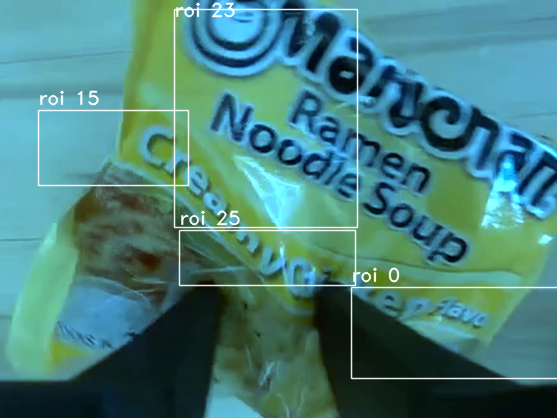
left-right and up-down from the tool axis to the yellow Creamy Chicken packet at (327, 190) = 0.4 inches to the right, 1.3 inches up.
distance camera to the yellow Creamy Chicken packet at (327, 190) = 3.5 inches.
